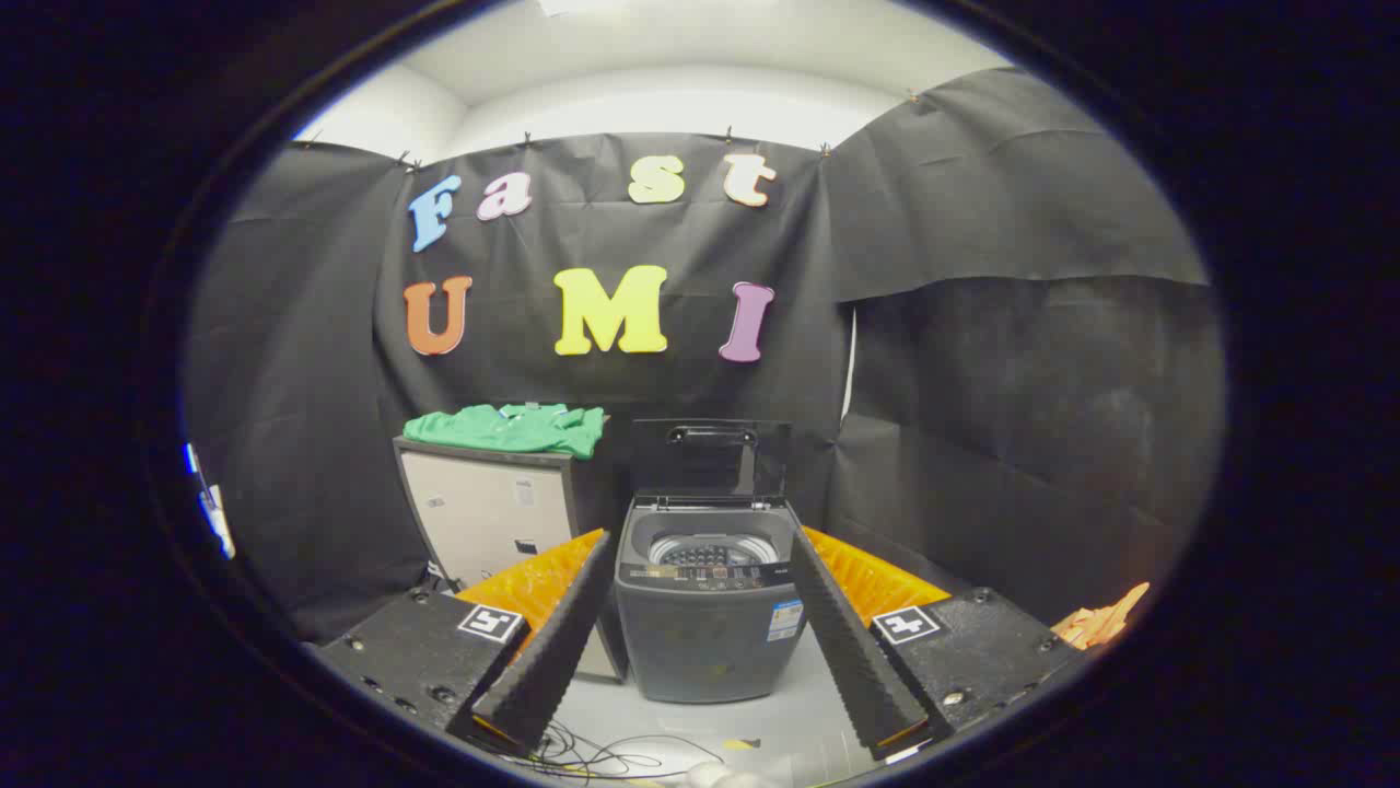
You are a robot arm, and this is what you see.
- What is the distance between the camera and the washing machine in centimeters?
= 50.3
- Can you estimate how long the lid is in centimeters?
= 35.3
